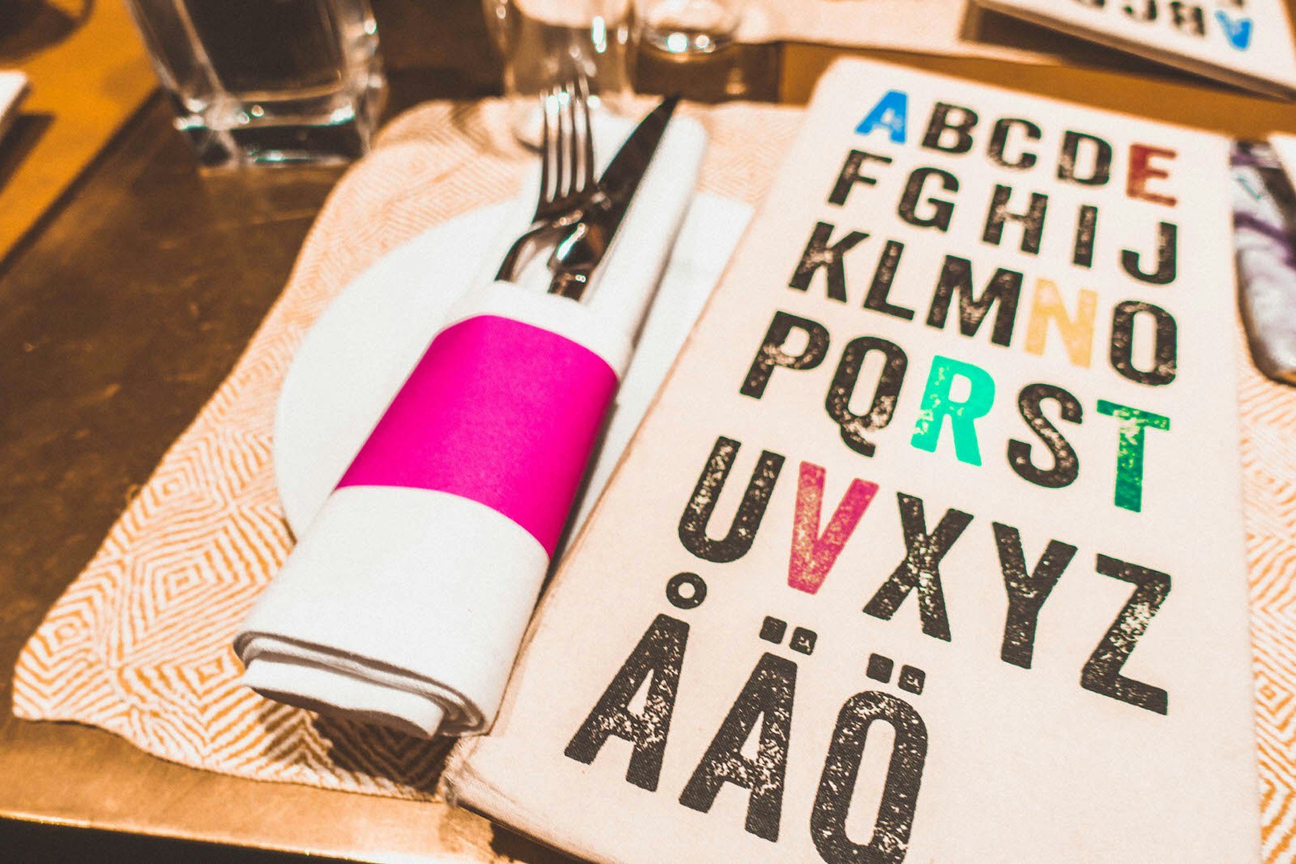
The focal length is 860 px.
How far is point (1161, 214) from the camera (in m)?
0.334
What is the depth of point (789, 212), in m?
0.329
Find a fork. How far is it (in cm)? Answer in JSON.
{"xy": [557, 170], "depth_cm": 35.2}
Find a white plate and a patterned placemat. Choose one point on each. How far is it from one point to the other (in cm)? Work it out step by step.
White plate: pixel (414, 315), depth ≈ 33.6 cm
Patterned placemat: pixel (233, 509), depth ≈ 32.2 cm
Difference in the image plane ≈ 9.8 cm
Depth difference = 33.6 - 32.2 = 1.4 cm
Straight-line distance = sqrt(difference in the image plane^2 + depth difference^2) = sqrt(9.8^2 + 1.4^2) = 9.9 cm
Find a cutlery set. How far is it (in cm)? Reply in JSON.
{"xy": [468, 470], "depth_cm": 24.4}
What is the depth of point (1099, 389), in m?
0.288
